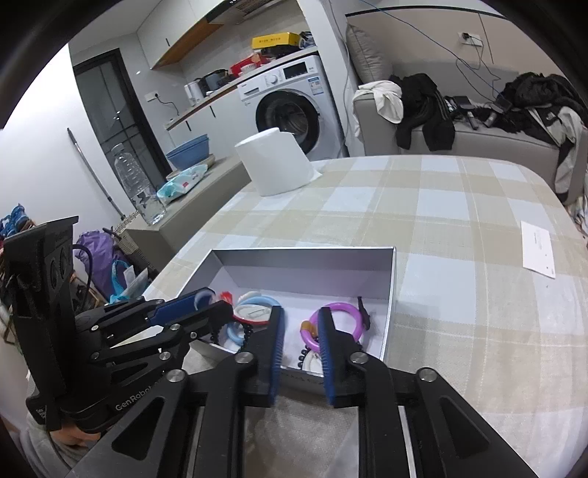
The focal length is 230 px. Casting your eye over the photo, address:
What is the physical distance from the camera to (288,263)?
0.656ft

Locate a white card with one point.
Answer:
[538, 250]

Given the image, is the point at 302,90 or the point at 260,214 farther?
the point at 302,90

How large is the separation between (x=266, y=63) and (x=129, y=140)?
1442mm

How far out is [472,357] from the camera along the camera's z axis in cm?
12.4

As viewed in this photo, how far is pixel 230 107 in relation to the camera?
137.4cm

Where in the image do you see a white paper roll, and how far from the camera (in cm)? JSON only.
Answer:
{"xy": [277, 166], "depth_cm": 40.6}

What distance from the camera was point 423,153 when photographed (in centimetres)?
85.8

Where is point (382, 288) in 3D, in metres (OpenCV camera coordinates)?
(0.068, 0.028, 0.178)

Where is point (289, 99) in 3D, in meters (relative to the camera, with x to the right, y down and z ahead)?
(-0.066, -0.904, 1.088)

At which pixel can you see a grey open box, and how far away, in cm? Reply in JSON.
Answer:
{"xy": [305, 254], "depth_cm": 18.5}

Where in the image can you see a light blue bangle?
(257, 302)

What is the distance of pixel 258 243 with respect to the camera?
325mm

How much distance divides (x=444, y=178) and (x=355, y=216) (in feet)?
0.600

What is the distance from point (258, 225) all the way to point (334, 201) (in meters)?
0.129

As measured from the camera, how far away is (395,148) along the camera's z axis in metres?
0.926

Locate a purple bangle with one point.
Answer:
(336, 322)

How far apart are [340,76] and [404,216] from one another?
1.156 metres

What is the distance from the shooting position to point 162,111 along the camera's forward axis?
5.462ft

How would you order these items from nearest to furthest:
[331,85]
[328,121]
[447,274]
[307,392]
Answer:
[307,392] < [447,274] < [331,85] < [328,121]

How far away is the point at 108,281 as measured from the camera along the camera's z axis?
89.2cm
